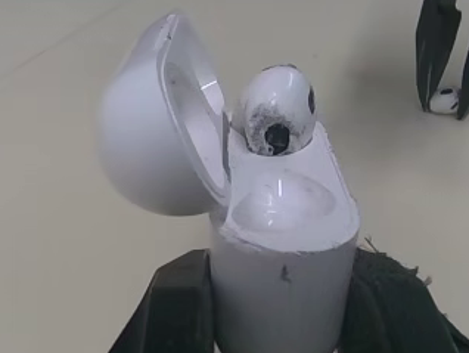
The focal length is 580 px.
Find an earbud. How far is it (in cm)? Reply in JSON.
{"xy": [276, 108], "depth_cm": 8.5}
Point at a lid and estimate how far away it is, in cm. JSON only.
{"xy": [161, 120], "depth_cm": 7.2}
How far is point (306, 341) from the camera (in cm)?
8.0
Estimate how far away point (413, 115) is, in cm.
30.9
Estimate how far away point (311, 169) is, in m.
0.083
